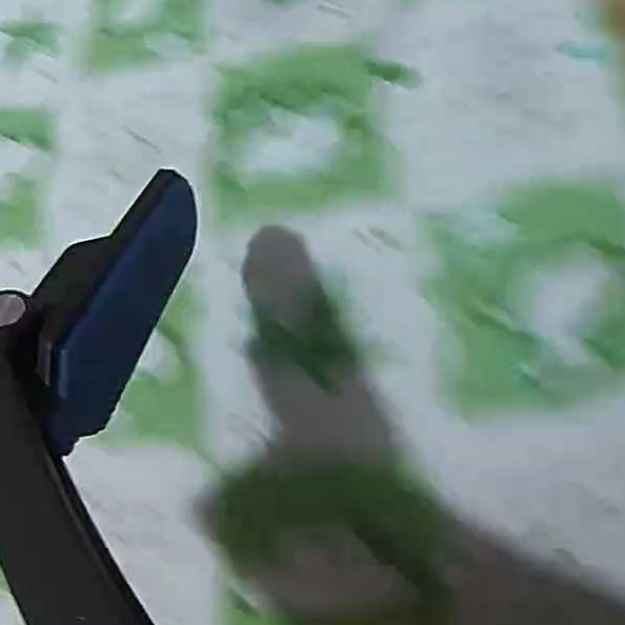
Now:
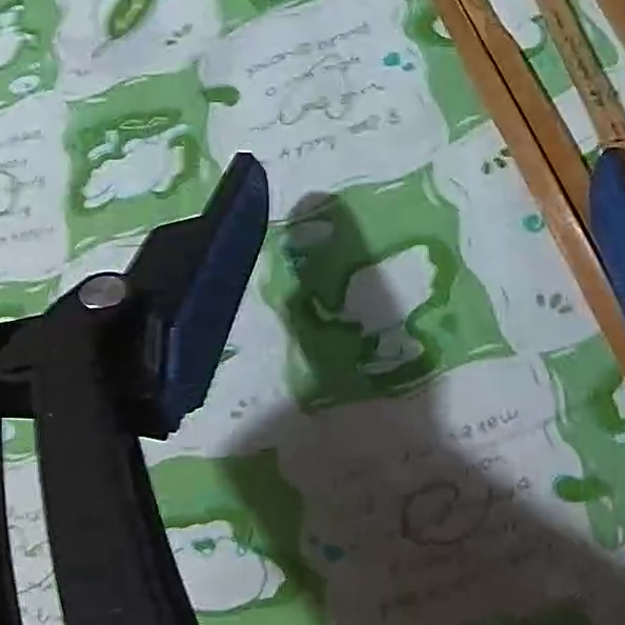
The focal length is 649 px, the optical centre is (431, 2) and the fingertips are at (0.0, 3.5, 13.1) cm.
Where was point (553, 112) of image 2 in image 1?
out of view
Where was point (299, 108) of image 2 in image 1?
[476, 93]
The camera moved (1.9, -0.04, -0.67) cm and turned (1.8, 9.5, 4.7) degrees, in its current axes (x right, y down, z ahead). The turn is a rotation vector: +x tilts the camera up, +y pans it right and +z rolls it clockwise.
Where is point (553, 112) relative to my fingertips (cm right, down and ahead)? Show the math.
In image 1: out of view, so can't triangulate
Depth ≈ 13.9 cm
Right of the camera = (x - centre x) · depth / focal length = (553 - 431) · 13.9 / 649 = 2.6 cm
Down from the camera = (y - centre y) · depth / focal length = (112 - 2) · 13.9 / 649 = 2.4 cm
Offset = (right, down, depth) - fingertips = (2.6, 2.4, 13.9) - (0.0, 3.5, 13.1) = (2.6, -1.1, 0.8) cm
Between the fingers? maybe
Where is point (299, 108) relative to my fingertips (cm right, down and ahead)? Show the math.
In image 1: (476, 93)
Lens distortion: small
With the camera's turn undone = (476, 93) rotated by (-1.8, -9.5, -4.7) degrees = (376, 114)
Shift in x = 376 - 299 = 77 px
Pixels from centre = 376 - 431 = -55 px
Depth = (focal length · move right - pixels from centre · move ahead) / shift = (649 · 1.9 - (-55) · (-0.67)) / 77 = (1233.1 - 36.85) / 77 = 1196.25 / 77 = 15.5 cm
Right of the camera = (x - centre x) · depth / focal length = (299 - 431) · 15.5 / 649 = -3.2 cm
Down from the camera = (y - centre y) · depth / focal length = (108 - 2) · 15.5 / 649 = 2.5 cm
Offset = (right, down, depth) - fingertips = (-3.2, 2.5, 15.5) - (0.0, 3.5, 13.1) = (-3.2, -1.0, 2.4) cm
Between the fingers? no
